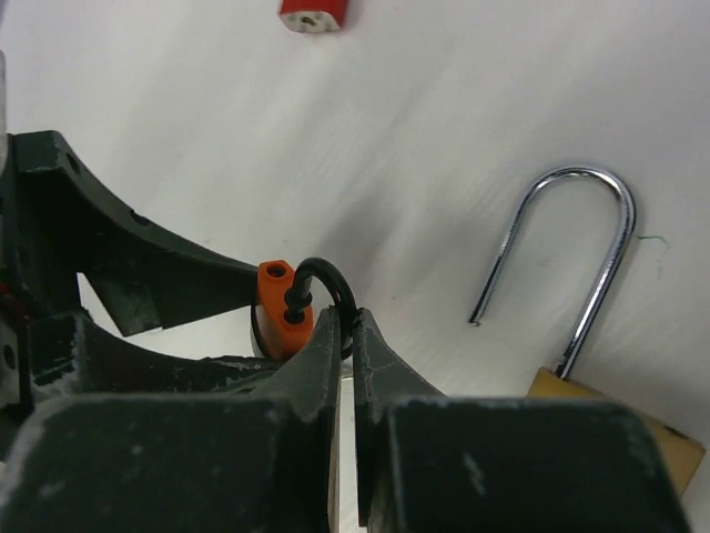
> Distance from the spot at (429, 167) to the spot at (306, 94), in inches?
3.6 inches
> I need the actual distance from the brass padlock seen at (675, 450) to the spot at (569, 212), not the on-screen one. Measure in inches.
3.6 inches
> Which of these is closer to the viewer: the brass padlock seen at (675, 450) or the spot at (488, 193)?
The brass padlock seen at (675, 450)
> Roughly how far is the spot at (675, 120) from the spot at (90, 259) in the actual scene, in inches?
8.7 inches
> Estimate the distance from the camera to the spot at (569, 212). Measure in inches.
7.0 inches
> What depth does the camera see the spot at (306, 94) at, in inches?
9.8 inches
> Does the camera see the spot at (675, 120) at a greater distance than the spot at (429, 167)? Answer yes or no.
No
